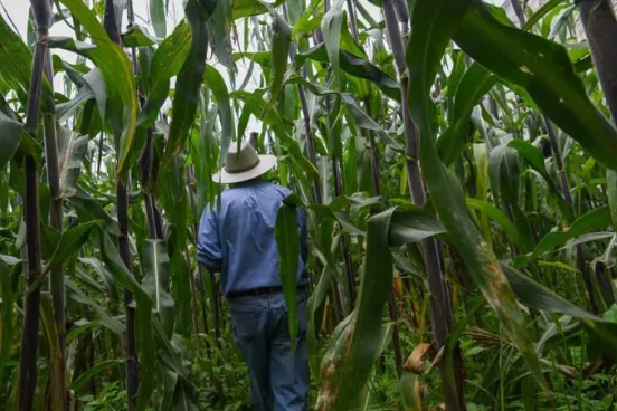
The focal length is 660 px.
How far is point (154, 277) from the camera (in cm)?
192.8
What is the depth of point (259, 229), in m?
2.87
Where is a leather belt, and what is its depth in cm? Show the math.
Pixel: (259, 292)
Edge pixels: (227, 295), (305, 287)
Apparent size = √((305 − 227)² + (295 − 287)²) = 78 px
True size ≈ 34.0 cm
Distance from the camera = focal length × true size ÷ apparent size = 660 × 34.0 ÷ 78 = 287.7 cm
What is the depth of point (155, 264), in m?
1.96
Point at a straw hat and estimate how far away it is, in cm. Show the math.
Pixel: (244, 164)
Edge pixels: (212, 175), (273, 155)
Apparent size = √((273 − 212)² + (175 − 155)²) = 64 px
True size ≈ 28.8 cm
Distance from the camera = focal length × true size ÷ apparent size = 660 × 28.8 ÷ 64 = 297.0 cm
